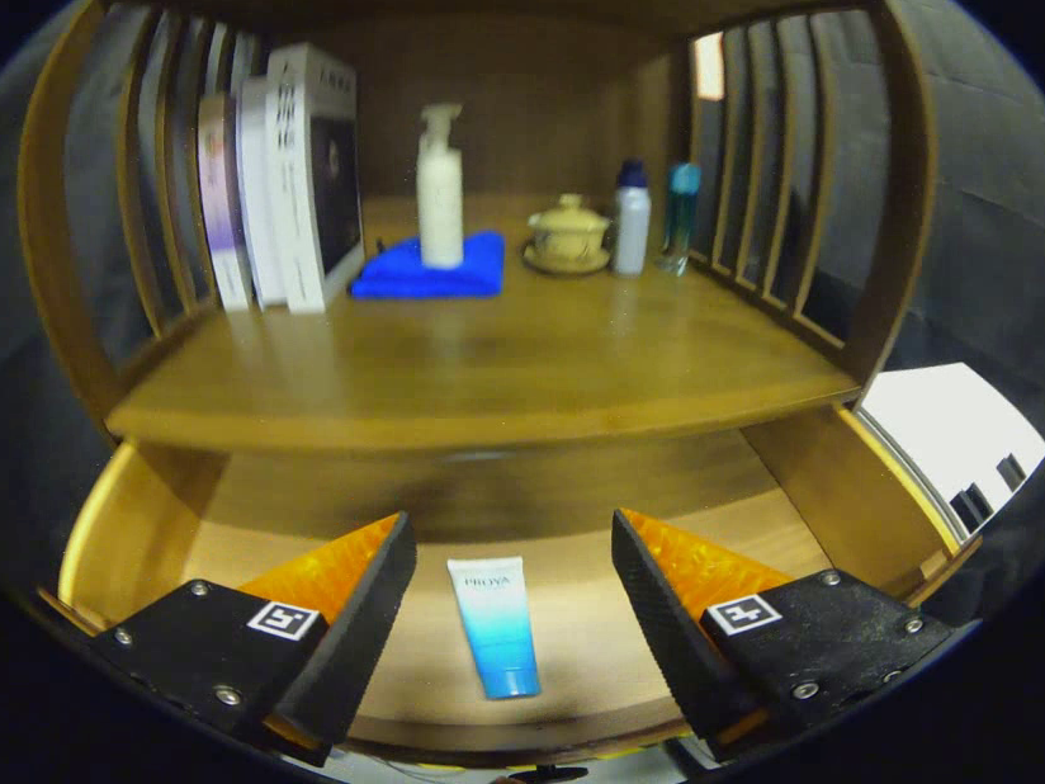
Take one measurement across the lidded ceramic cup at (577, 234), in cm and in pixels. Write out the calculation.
Physical size ≈ 7.3 cm
Endpoints: (530, 234), (605, 234)
Size in pixels = 605 - 530 = 75 px
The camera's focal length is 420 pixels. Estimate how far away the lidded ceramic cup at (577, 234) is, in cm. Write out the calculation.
Depth = focal length × physical size / size in pixels = 420 × 7.3 / 75 = 40.9 cm
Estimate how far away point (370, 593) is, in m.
0.087
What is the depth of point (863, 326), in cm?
21.6
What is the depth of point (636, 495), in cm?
28.0
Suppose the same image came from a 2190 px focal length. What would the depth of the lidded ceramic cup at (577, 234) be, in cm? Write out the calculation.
Depth = focal length × physical size / size in pixels = 2190 × 7.3 / 75 = 213.2 cm
